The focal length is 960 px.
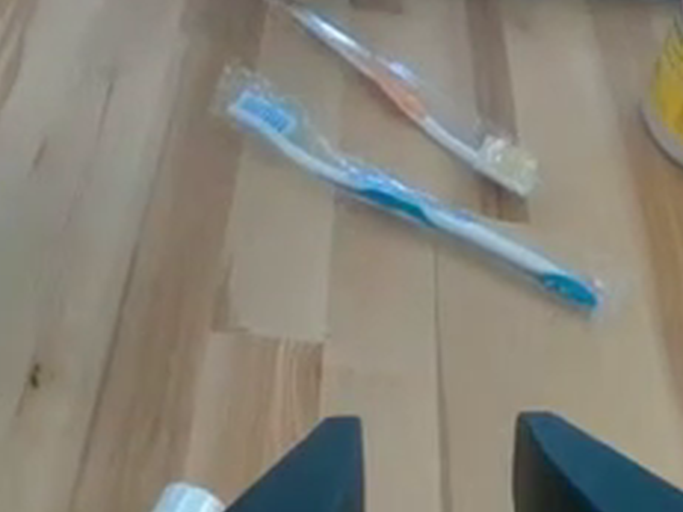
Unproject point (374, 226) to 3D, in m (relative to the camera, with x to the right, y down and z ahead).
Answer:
(0.014, -0.013, 0.416)

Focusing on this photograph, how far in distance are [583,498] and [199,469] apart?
0.258 meters

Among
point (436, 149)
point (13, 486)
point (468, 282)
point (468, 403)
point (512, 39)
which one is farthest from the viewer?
point (512, 39)

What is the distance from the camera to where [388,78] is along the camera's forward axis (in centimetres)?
48.7

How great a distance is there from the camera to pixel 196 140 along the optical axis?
443 mm

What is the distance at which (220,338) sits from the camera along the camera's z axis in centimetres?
36.4

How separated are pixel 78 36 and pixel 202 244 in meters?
0.157

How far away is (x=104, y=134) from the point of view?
439 millimetres

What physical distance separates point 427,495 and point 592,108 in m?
0.250

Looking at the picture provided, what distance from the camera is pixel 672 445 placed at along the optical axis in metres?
0.352

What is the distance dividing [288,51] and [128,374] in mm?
217

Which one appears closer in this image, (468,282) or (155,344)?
(155,344)

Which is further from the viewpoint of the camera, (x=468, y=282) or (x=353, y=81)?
(x=353, y=81)

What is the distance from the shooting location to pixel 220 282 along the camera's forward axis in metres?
0.385

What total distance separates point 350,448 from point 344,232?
1.041ft

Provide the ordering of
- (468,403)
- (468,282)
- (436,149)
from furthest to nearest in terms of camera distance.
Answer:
(436,149), (468,282), (468,403)

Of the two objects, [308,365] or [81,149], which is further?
[81,149]

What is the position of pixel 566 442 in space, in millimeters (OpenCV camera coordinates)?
(22, 19, 95)

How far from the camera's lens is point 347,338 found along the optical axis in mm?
371

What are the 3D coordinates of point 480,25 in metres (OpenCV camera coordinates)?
(0.078, -0.128, 0.535)

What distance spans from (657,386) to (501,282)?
76 millimetres

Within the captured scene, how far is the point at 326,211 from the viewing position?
1.375ft

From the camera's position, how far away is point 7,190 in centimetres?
40.6
